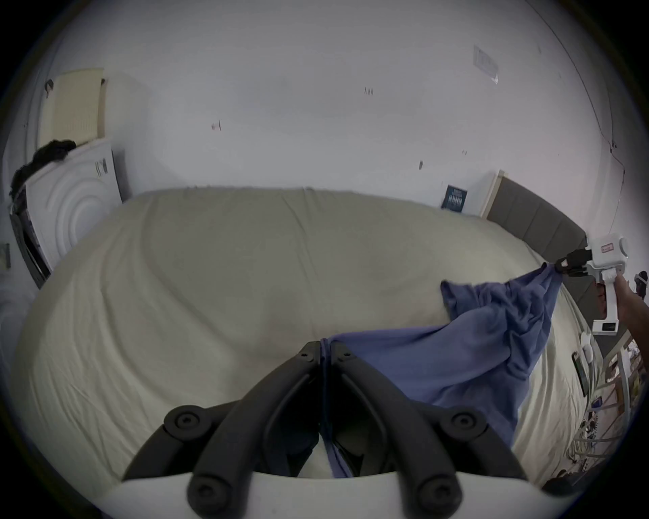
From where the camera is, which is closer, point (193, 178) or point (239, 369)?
point (239, 369)

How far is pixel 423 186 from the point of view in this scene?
89.9 centimetres

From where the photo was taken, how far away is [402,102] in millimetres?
628

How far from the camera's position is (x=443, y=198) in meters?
0.947

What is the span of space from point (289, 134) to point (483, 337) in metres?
0.903

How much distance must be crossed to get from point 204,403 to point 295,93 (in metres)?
0.959

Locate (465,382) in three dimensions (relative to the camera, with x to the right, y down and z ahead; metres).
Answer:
(0.187, 0.163, 0.175)

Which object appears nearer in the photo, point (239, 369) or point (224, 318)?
point (239, 369)

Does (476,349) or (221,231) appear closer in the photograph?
(476,349)

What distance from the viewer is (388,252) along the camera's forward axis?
1.433ft

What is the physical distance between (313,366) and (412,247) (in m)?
0.468

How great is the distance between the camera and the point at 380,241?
47.4cm

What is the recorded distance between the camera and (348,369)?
0.074 m

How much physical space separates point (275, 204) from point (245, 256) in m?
0.284

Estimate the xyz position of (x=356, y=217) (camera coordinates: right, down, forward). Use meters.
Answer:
(0.098, -0.134, 0.580)

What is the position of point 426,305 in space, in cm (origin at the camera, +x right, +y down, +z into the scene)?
(18.7, 8.3, 31.4)

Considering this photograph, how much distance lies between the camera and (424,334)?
0.223 metres

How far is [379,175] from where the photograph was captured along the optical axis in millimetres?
849

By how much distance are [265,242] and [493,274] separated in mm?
639

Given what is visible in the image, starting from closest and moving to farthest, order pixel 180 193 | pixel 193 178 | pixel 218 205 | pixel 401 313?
1. pixel 401 313
2. pixel 218 205
3. pixel 180 193
4. pixel 193 178

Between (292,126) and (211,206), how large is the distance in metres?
0.476

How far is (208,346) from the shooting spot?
0.675 ft

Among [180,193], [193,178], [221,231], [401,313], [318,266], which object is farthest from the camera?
[193,178]
